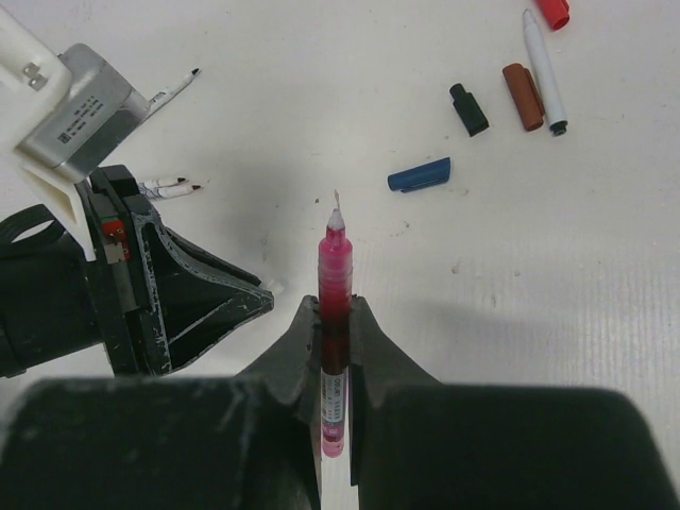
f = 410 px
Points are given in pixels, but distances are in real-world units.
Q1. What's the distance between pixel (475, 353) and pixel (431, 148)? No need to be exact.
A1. ~5 inches.

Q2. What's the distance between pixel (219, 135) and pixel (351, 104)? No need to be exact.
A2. ~5 inches.

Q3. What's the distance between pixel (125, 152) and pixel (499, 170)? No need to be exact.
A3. ~14 inches.

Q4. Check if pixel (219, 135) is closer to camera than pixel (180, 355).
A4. No.

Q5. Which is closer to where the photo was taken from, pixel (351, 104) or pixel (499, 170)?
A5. Pixel (499, 170).

